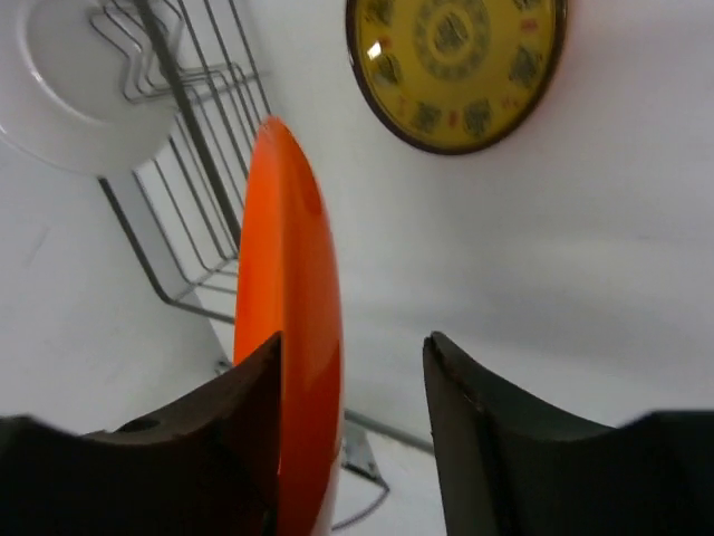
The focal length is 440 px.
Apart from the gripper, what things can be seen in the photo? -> There is a shiny orange dish-like object, a round yellow patterned item with a dark rim, a metal wire rack and a white round dish on a white surface.
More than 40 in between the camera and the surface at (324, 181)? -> nope
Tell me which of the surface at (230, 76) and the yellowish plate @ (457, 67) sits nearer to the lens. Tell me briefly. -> It looks like the yellowish plate @ (457, 67) is nearer.
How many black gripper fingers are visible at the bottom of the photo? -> Two black gripper fingers are visible.
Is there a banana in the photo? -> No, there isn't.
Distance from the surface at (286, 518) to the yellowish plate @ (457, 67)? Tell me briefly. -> Around 10.5 in, point to point.
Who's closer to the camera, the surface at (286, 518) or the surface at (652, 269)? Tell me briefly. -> It's the surface at (286, 518).
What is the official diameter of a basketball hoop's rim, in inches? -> 18 inches
